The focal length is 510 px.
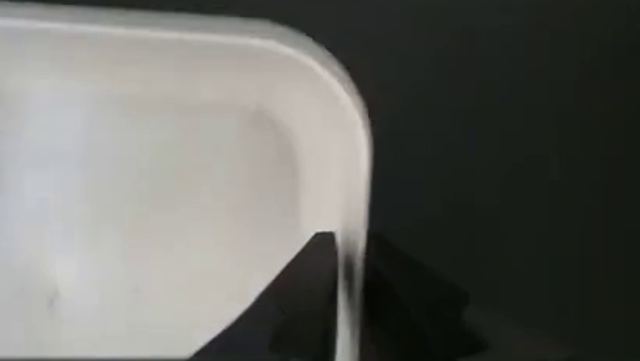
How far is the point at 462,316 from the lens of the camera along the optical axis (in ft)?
0.228

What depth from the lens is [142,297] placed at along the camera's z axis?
165 millimetres

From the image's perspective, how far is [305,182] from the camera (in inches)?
6.54

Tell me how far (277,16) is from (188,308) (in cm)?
10.5

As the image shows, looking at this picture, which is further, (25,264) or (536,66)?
(536,66)

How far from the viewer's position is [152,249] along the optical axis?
0.537ft

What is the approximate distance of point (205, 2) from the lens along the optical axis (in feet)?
0.575

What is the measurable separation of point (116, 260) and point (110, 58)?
0.065m

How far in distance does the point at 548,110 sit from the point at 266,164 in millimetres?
112

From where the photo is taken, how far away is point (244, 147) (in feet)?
0.536

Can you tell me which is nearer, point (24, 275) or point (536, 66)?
point (24, 275)

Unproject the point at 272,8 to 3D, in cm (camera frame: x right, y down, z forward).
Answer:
(-1.7, -6.1, 17.8)

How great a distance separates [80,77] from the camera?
155 millimetres

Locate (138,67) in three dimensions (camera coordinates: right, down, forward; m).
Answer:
(-0.058, -0.035, 0.156)

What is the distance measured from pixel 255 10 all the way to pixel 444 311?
0.138 m

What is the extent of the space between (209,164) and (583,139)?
0.143m

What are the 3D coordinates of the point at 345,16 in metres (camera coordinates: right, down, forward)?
(0.009, -0.060, 0.182)

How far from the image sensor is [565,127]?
19.7cm

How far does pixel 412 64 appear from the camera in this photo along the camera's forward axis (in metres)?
0.187

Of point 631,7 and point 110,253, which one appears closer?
point 110,253

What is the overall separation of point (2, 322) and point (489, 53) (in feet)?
0.636
